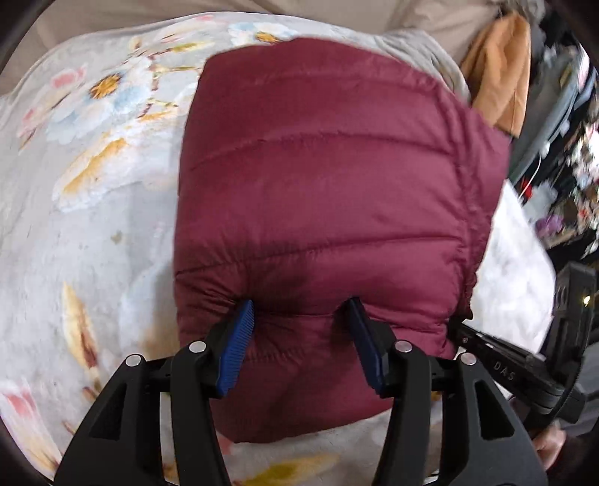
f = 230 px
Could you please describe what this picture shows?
A two-fingered gripper is positioned over a folded, quilted maroon item lying on a light floral fabric, with assorted clothes and other things at the upper right.
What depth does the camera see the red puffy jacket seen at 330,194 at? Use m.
0.106 meters
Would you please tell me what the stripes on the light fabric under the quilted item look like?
It has flowers, not stripes.
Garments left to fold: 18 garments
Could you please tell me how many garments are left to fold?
There are 18 garments left to fold.
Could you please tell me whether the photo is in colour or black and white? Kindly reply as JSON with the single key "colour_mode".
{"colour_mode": "colour"}
